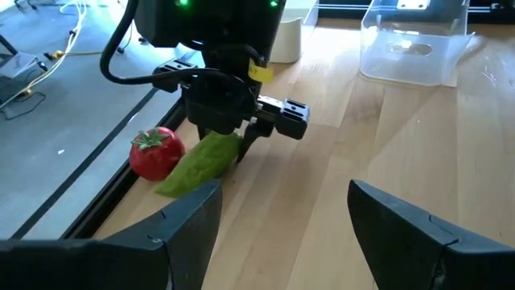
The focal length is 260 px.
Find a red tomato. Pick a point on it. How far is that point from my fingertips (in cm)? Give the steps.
Where the fingertips would meet: pixel (283, 193), depth ≈ 11.0 cm
Red tomato: pixel (156, 154), depth ≈ 31.1 cm
Ahead = object depth - fingertip depth = 31.1 - 11.0 = 20.1 cm
Right of the fingertips ≈ -13.3 cm
Down from the fingertips ≈ -1.1 cm
Distance = √(ahead² + right² + down²) = √(20.1² + (-13.3)² + (-1.1)²) = 24.1 cm
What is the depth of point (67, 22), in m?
3.09
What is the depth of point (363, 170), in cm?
31.5
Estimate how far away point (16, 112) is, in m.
2.08
